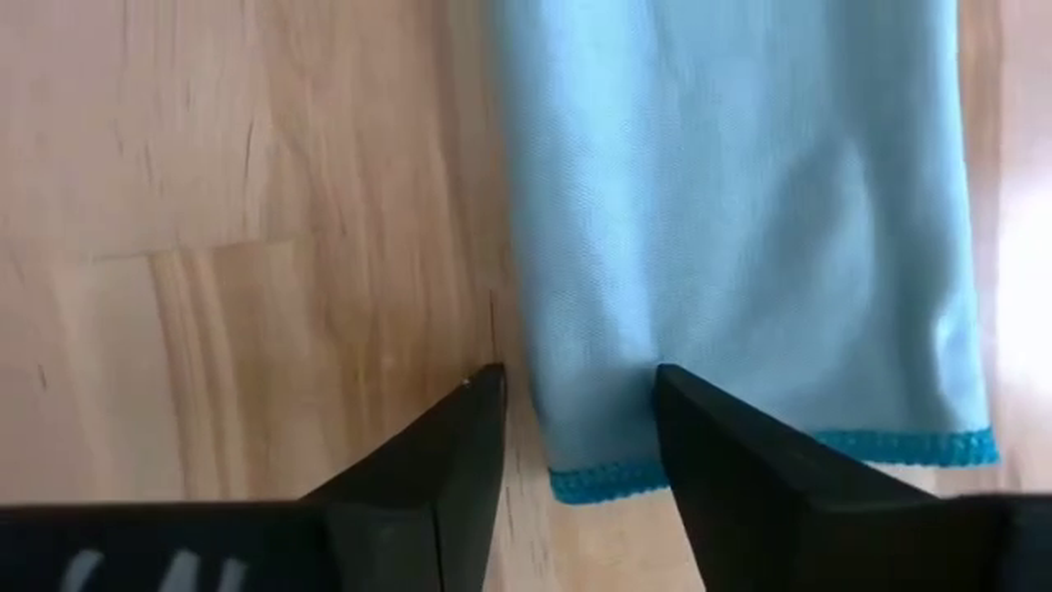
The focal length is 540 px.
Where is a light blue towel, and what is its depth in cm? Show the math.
Position in the image: (743, 239)
Opposite edges: (517, 253), (967, 213)
Apparent span = sqrt((967 - 517)**2 + (253 - 213)**2) = 452 px
Real span ~ 9.1 cm
Depth = focal length * real span / apparent span = 540 * 9.1 / 452 = 10.9 cm
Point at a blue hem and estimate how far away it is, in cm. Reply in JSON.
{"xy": [612, 482], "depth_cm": 10.9}
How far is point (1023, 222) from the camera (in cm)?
11.6
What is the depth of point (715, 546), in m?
0.079
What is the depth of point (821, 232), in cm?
11.0
